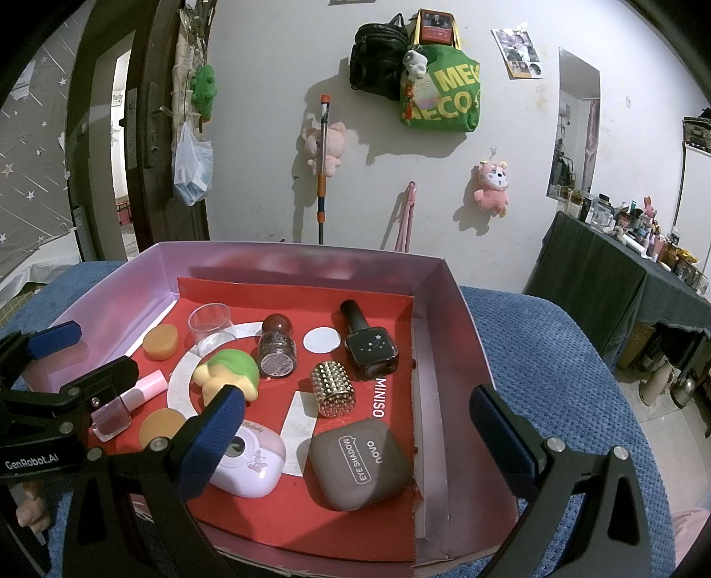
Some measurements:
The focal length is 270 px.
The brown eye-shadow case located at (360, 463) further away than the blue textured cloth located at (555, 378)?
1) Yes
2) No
2
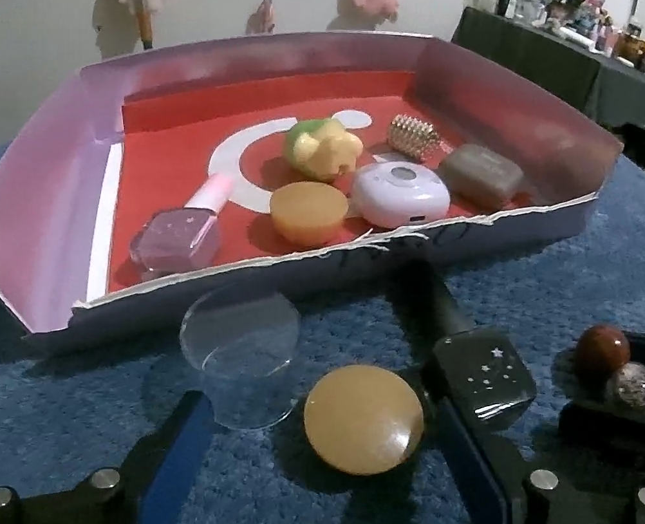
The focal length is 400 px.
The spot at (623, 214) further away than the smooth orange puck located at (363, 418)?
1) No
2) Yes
2
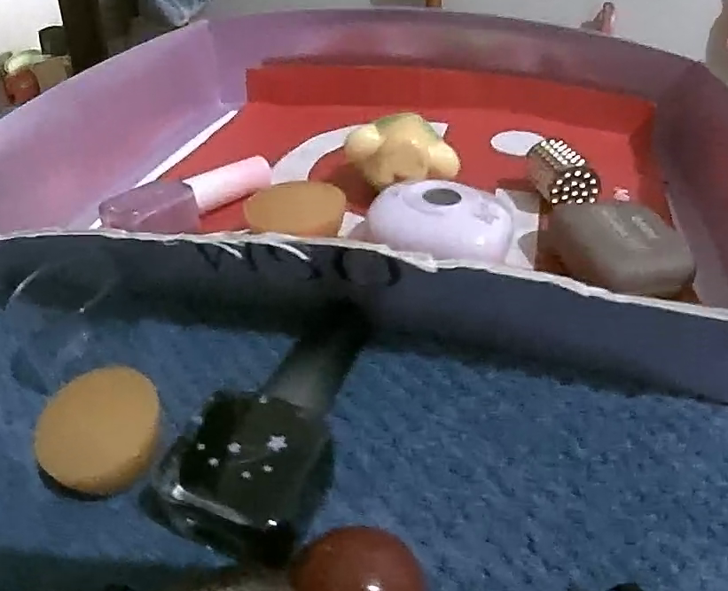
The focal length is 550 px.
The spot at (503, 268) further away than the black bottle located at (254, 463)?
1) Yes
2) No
1
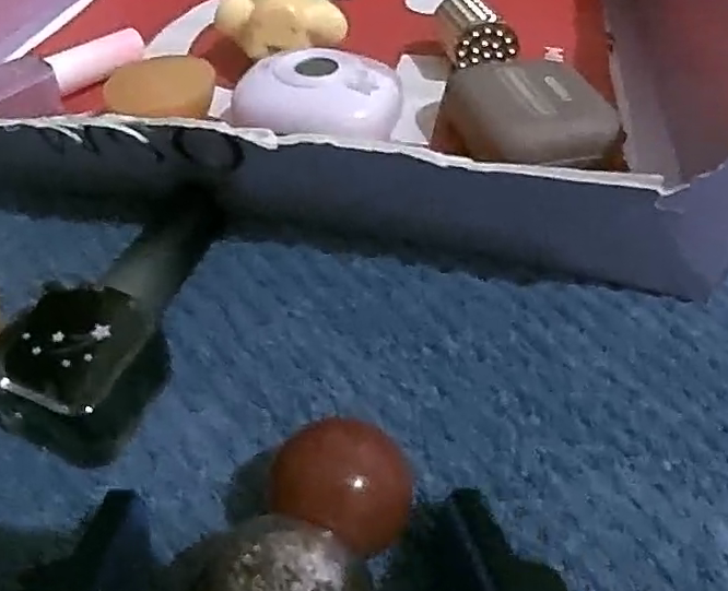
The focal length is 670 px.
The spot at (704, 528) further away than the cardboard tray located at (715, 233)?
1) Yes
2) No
2
